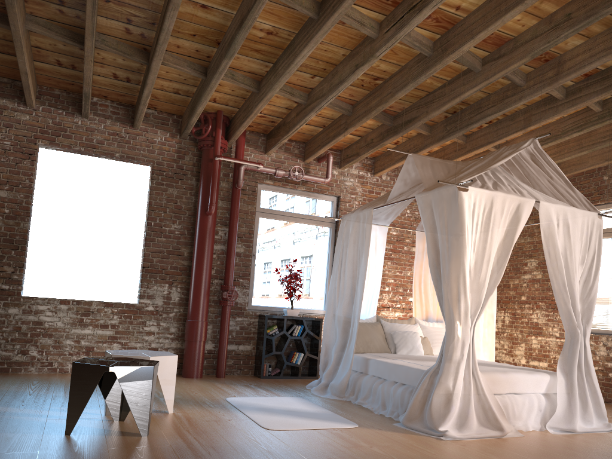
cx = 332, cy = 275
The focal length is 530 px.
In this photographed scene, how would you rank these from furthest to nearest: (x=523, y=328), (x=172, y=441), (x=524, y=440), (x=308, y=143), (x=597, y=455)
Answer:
1. (x=523, y=328)
2. (x=308, y=143)
3. (x=524, y=440)
4. (x=597, y=455)
5. (x=172, y=441)

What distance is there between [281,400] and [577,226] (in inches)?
133

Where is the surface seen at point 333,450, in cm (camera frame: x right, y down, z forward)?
(2, 120, 360)

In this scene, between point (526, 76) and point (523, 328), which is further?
point (523, 328)

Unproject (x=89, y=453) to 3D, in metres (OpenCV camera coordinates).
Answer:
(-1.45, 1.07, 3.17)

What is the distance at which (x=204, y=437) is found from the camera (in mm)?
3734

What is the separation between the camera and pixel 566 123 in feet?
20.9

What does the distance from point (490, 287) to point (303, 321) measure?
3.24 meters

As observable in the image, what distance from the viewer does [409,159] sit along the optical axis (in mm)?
5561

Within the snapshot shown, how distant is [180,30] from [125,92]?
1721 mm

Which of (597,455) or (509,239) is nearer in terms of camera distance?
(597,455)

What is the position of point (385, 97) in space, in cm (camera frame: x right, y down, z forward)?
(57, -191, 567)

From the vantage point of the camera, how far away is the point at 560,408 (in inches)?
191

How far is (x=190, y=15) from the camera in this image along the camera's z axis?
15.5 ft

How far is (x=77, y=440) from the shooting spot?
342cm

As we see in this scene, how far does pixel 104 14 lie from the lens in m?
4.75

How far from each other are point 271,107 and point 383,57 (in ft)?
5.90

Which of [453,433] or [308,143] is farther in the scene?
[308,143]

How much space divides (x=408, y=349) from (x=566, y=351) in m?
1.79

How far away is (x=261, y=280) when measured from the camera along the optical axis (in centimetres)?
744

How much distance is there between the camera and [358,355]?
19.3ft

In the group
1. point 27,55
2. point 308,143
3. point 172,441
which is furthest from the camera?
point 308,143

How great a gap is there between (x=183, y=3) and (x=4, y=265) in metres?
3.63
